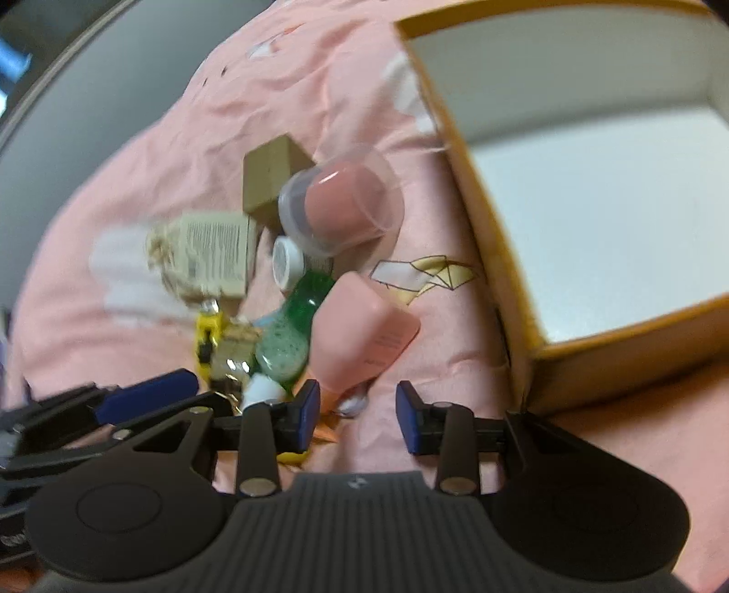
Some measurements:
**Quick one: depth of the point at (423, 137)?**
The photo places the point at (423, 137) at a depth of 25.3 cm.

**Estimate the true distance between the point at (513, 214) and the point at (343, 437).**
Measured point to point, the point at (513, 214) and the point at (343, 437) are 18.2 cm apart.

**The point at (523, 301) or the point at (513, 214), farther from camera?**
Ranking the point at (523, 301) and the point at (513, 214) by depth, the farther comes out as the point at (513, 214).

